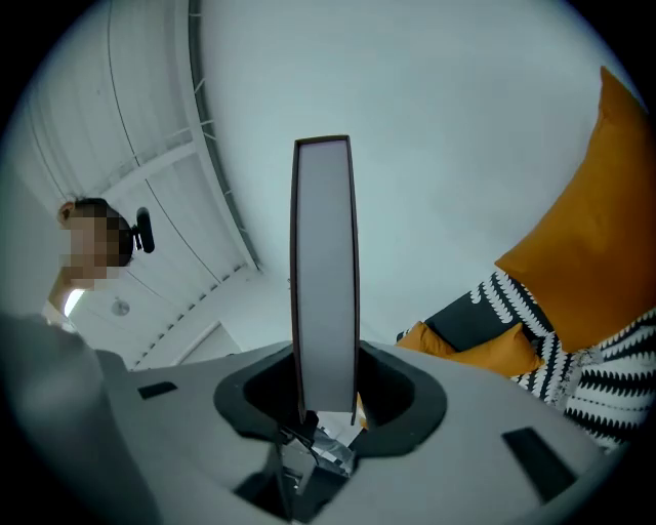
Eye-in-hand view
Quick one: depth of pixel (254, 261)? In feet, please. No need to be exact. 8 ft
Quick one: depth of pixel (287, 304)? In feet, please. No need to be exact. 7 ft
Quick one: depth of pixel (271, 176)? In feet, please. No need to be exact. 3 ft
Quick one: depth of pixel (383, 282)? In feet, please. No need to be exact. 3 ft
